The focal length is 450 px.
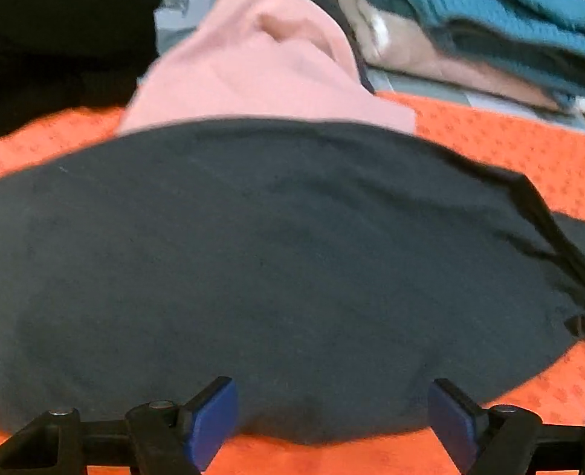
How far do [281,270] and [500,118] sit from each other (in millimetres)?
362

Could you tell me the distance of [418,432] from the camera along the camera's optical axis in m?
0.24

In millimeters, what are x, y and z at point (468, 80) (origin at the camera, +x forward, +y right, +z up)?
(458, 192, 179)

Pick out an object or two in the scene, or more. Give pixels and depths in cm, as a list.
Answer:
- orange table [523, 140]: 44.0 cm

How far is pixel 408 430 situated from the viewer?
0.23 m

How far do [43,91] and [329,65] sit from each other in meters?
0.24

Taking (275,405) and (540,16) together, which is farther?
(540,16)

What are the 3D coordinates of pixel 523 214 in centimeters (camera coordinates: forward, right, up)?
(29.9, 16.7, 1.9)

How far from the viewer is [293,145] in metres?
0.24

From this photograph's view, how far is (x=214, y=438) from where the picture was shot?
0.355 feet

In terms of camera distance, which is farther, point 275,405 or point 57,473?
point 275,405

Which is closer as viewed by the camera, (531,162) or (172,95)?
(172,95)

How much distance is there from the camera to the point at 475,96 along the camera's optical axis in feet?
1.55

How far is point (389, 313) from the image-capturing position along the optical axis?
0.24 meters

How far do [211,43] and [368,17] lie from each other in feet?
0.70

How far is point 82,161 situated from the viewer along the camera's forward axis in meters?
0.23

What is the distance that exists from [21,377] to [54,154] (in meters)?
0.20

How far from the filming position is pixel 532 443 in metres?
0.07
